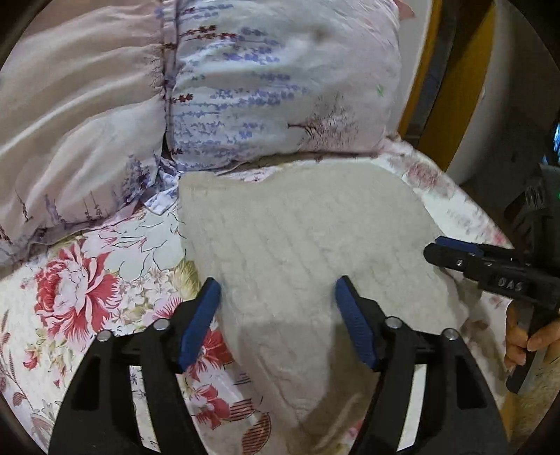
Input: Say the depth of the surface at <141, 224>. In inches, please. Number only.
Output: 7.4
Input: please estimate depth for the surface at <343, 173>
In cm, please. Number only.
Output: 21.8
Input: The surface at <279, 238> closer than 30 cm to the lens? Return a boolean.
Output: true
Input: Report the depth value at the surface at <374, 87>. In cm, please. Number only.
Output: 26.2
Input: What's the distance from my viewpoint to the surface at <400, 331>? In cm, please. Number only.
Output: 6.6
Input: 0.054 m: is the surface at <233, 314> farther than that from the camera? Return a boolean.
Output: true
